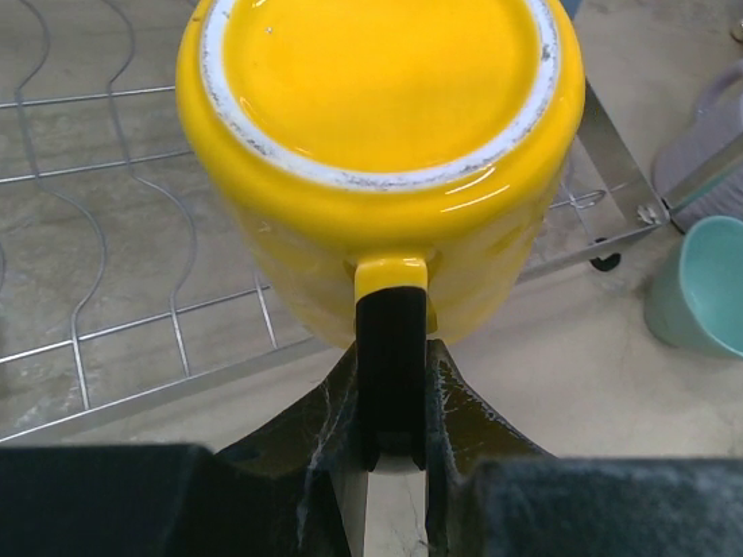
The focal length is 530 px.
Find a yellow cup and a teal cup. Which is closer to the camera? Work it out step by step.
Yellow cup: at (379, 89), depth ≈ 9.8 cm
Teal cup: at (722, 300), depth ≈ 36.2 cm
Comparison: 9.8 < 36.2
Closer: yellow cup
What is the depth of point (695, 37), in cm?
51.7
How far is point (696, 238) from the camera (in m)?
0.334
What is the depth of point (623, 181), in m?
0.319
